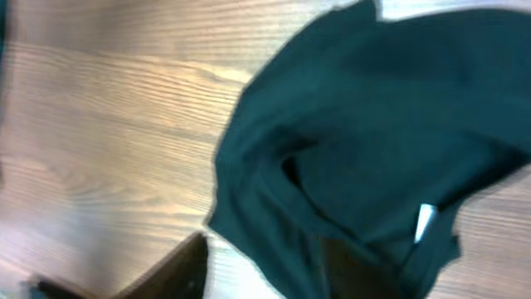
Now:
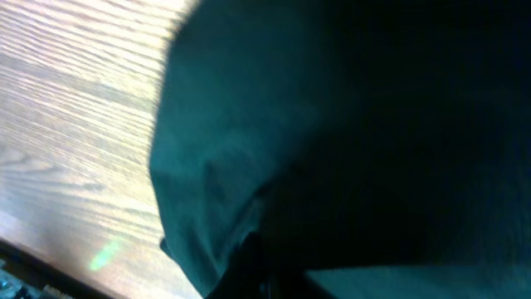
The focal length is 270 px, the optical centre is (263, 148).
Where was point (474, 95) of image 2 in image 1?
[354, 114]
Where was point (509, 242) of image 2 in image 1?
[391, 184]
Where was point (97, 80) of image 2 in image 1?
[177, 126]
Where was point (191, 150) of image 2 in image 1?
[227, 161]
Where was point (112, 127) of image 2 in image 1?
[179, 154]
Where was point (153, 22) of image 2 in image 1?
[214, 95]
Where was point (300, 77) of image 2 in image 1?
[283, 114]
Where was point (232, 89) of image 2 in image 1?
[251, 123]
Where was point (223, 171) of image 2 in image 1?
[245, 170]
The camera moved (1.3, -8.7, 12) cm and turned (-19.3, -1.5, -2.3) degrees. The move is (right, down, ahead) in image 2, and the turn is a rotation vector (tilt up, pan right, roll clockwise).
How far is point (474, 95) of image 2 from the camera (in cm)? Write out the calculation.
Match in image 1: (354, 114)
Lens distortion: small
Without the rotation = (354, 114) rotated by (19.3, 1.5, 2.3) degrees = (376, 17)
Parallax in x = 376 - 474 = -98 px
Pixels from centre = 376 - 263 = 113 px
Depth = (focal length * move right - pixels from centre * move ahead) / parallax = (270 * 1.3 - 113 * 12) / (-98) = (351 - 1356) / (-98) = -1005 / (-98) = 10.3 cm
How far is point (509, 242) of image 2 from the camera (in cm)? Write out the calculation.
Match in image 1: (391, 184)
Lens distortion: small
Without the rotation = (391, 184) rotated by (19.3, 1.5, 2.3) degrees = (401, 97)
Parallax in y = 97 - 242 = -145 px
Pixels from centre = 97 - 148 = -51 px
Depth = (focal length * move down - pixels from centre * move ahead) / parallax = (270 * (-8.7) - (-51) * 12) / (-145) = (-2349 - (-612)) / (-145) = -1737 / (-145) = 12.0 cm
